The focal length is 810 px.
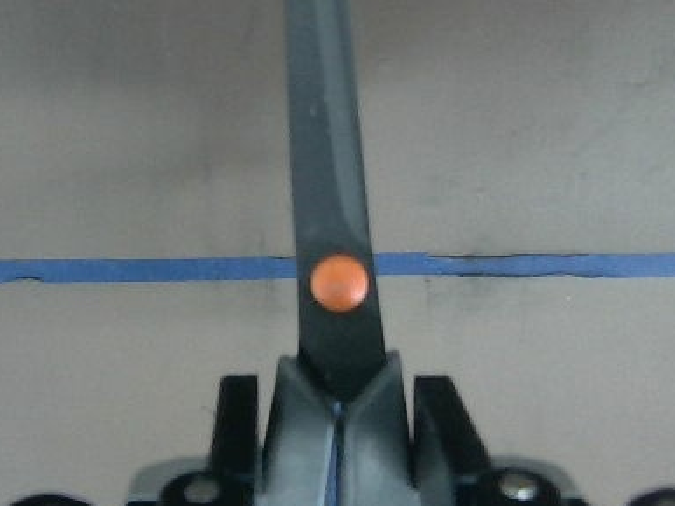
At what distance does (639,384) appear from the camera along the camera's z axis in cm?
34.4

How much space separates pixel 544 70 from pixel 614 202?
0.06m

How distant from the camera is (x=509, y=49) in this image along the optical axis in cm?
30.0

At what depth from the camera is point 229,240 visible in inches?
12.58

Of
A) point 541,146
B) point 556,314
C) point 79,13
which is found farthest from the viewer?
point 556,314

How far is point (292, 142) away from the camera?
152mm

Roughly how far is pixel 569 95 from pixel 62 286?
21.2 cm

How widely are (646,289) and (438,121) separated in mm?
108

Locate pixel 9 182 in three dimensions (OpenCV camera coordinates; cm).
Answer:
(-13.0, -2.7, 31.1)

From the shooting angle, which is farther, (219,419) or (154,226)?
(154,226)

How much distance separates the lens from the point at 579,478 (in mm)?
358

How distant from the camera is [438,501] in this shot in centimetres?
14.1

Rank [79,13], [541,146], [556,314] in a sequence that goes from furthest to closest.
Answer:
[556,314] > [541,146] > [79,13]

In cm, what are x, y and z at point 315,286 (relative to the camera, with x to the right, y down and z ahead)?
(-0.4, 0.6, 15.0)

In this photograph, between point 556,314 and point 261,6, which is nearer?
point 261,6

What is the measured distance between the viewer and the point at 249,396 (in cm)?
15.2

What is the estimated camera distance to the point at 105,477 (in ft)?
1.16

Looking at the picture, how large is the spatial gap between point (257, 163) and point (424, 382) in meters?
0.17

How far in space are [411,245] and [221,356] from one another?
0.09m

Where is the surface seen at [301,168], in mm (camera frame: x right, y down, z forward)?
(-7, -16, 151)

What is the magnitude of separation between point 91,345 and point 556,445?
0.650 feet

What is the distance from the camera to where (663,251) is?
327 mm
